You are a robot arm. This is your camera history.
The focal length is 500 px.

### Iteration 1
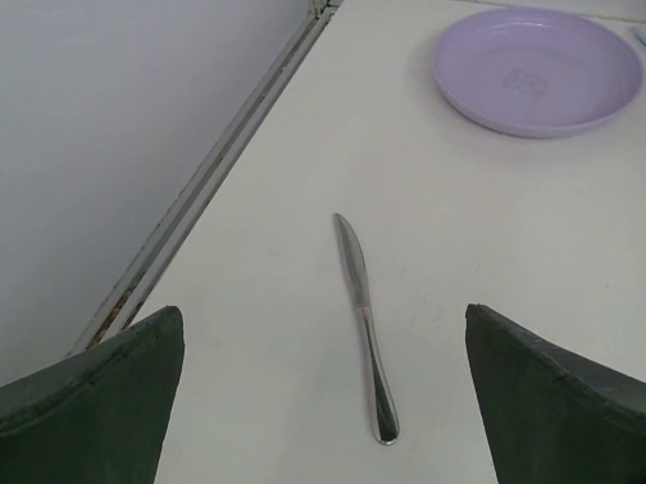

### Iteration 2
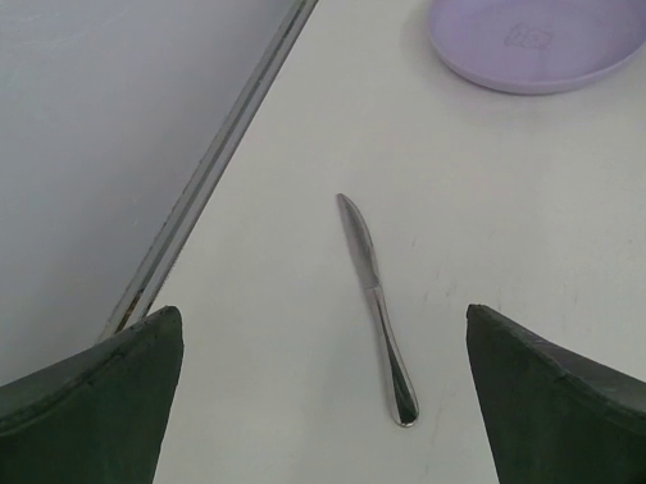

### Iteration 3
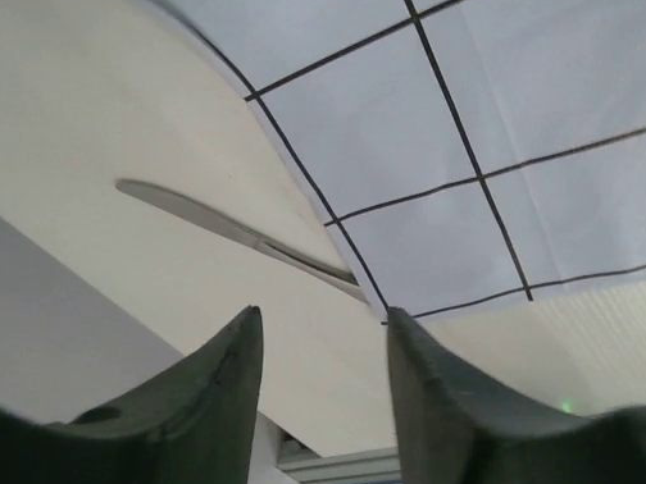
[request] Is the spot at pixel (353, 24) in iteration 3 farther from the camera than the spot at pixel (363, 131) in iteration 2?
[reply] No
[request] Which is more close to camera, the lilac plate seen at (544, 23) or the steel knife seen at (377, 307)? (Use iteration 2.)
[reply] The steel knife

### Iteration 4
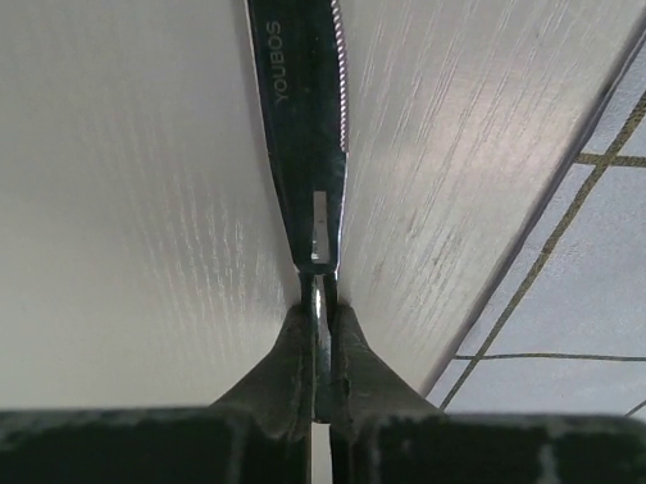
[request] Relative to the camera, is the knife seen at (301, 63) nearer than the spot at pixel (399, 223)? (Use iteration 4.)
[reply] Yes
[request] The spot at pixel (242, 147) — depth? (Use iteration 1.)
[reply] 0.496 metres
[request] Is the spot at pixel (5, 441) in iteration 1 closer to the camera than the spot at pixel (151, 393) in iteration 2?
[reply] Yes
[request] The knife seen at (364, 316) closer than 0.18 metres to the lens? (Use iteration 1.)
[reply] No
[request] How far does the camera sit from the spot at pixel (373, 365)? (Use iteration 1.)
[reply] 0.336 metres
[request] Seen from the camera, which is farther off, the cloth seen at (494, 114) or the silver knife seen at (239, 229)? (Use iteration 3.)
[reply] The silver knife
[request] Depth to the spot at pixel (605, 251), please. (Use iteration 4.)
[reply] 0.128 metres
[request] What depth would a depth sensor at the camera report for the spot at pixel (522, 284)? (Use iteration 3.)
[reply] 0.289 metres
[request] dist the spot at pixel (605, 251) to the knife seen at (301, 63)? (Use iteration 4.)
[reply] 0.094 metres
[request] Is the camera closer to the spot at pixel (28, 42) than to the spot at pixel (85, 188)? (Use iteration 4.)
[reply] Yes
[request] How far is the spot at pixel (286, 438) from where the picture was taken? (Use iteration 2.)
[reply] 0.305 metres
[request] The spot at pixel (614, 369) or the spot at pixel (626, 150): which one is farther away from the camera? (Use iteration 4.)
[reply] The spot at pixel (614, 369)
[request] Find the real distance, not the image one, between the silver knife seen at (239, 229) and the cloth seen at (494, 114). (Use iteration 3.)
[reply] 0.162 metres
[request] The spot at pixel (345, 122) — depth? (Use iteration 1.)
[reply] 0.490 metres
